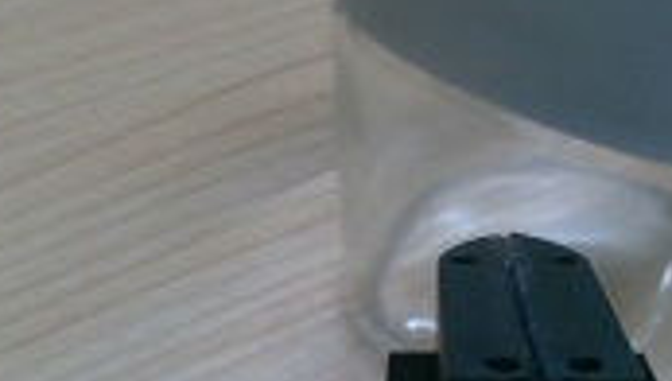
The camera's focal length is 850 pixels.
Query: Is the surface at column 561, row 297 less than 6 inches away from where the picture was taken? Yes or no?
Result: yes
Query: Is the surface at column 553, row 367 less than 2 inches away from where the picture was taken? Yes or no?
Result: no
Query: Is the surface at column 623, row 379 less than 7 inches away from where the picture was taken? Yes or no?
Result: yes
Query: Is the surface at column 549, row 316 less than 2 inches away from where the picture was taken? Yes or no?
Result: no
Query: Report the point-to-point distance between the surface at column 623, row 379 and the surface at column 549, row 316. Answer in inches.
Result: 0.6
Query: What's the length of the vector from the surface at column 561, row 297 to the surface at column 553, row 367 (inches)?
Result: 0.8
